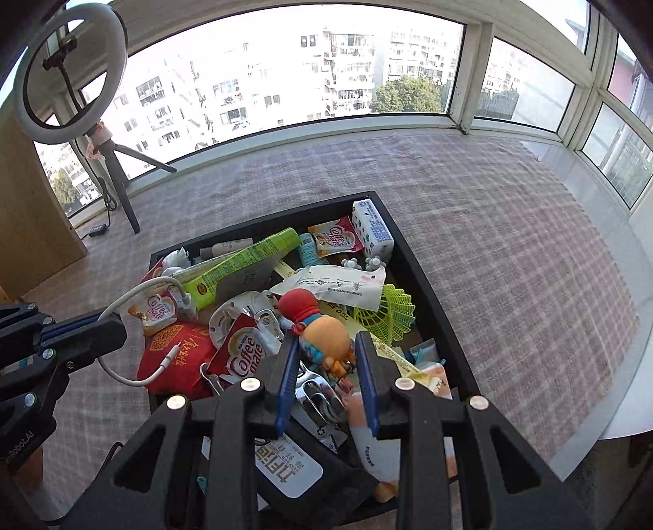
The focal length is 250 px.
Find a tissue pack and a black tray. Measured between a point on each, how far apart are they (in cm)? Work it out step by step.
Tissue pack: pixel (374, 228), depth ~ 27.4 cm
Black tray: pixel (408, 253), depth ~ 26.5 cm
Gap across the image ~ 4.6 cm
Depth gap = 27.4 - 26.5 = 0.9 cm
Distance = sqrt(gap across the image**2 + depth gap**2) = sqrt(4.6**2 + 0.9**2) = 4.7 cm
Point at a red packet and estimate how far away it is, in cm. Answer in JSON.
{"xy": [178, 361], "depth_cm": 18.4}
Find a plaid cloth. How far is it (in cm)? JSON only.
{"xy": [510, 245], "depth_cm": 32.5}
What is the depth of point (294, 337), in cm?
10.9
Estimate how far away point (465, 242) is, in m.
0.329
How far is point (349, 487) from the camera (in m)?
0.134
